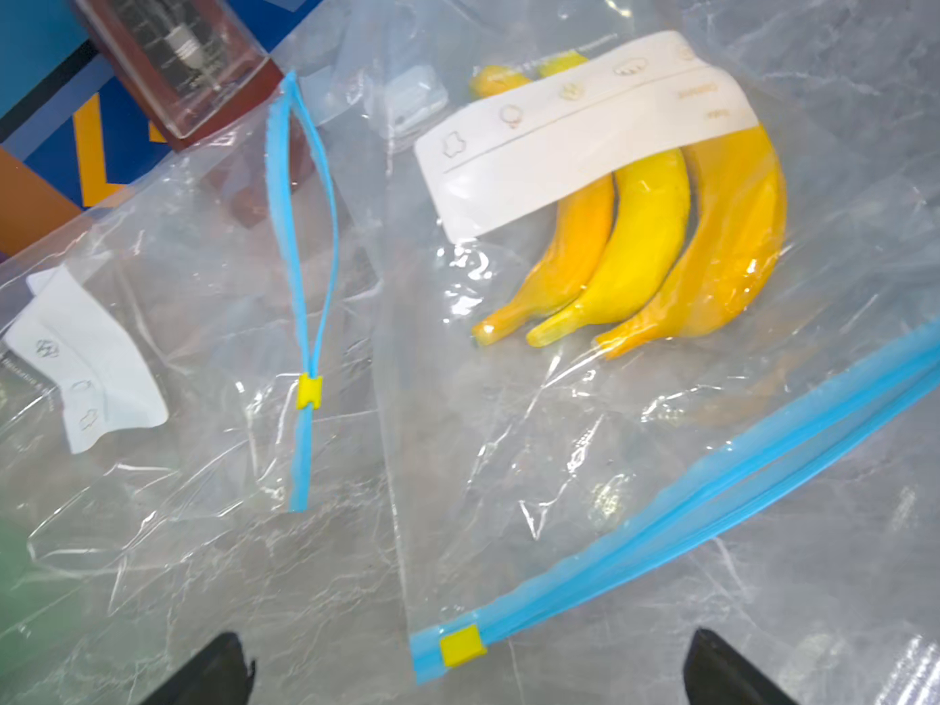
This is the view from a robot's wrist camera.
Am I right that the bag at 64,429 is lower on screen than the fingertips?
no
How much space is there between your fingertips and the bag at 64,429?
~27.9cm
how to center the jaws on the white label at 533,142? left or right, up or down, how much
right: 2.7cm, then up: 9.2cm
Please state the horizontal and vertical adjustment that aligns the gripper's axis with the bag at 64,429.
left: 22.6cm, then down: 4.2cm
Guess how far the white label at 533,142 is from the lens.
~18.7cm
